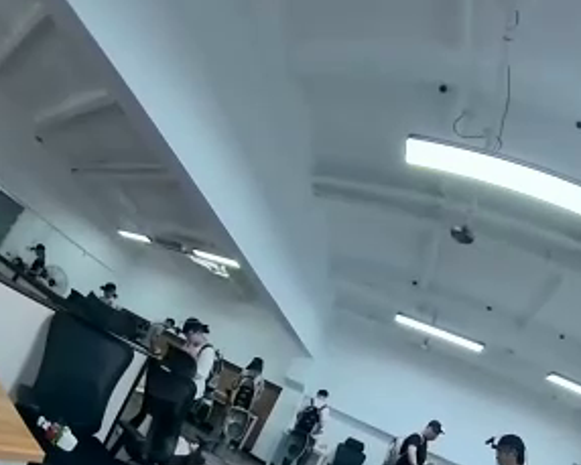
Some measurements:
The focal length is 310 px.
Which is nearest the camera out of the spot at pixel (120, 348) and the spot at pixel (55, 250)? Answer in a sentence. Of the spot at pixel (120, 348) and the spot at pixel (55, 250), the camera is closer to the spot at pixel (120, 348).
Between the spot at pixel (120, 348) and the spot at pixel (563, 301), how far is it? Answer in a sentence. Between the spot at pixel (563, 301) and the spot at pixel (120, 348), the distance is 4.17 meters.
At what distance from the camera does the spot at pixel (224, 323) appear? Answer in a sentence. Along the camera's viewing axis, the spot at pixel (224, 323) is 5.20 meters out.
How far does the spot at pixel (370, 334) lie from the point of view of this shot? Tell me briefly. The depth of the spot at pixel (370, 334) is 4.71 meters.
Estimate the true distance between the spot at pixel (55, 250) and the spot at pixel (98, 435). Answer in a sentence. The Euclidean distance from the spot at pixel (55, 250) to the spot at pixel (98, 435) measures 5.57 meters.
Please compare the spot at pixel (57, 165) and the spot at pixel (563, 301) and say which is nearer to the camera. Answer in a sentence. Of the spot at pixel (57, 165) and the spot at pixel (563, 301), the lower depth value goes to the spot at pixel (563, 301).
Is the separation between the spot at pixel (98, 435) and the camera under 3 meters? Yes.
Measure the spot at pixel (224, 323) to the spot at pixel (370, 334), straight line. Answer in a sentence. Taking depth into account, the spot at pixel (224, 323) and the spot at pixel (370, 334) are 2.56 meters apart.
